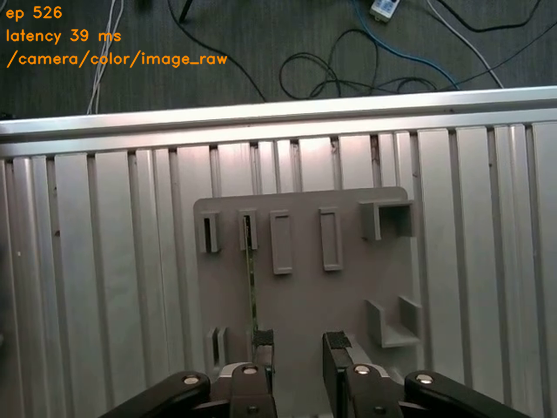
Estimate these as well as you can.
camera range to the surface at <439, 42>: 119.4 cm
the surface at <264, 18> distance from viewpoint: 116.8 cm
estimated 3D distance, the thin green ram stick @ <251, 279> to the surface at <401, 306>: 14.6 cm
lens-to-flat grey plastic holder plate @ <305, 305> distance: 33.2 cm
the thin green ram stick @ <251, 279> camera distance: 32.6 cm
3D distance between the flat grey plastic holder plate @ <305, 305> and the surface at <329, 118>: 18.5 cm
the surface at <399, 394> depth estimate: 10.6 cm
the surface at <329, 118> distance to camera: 34.5 cm
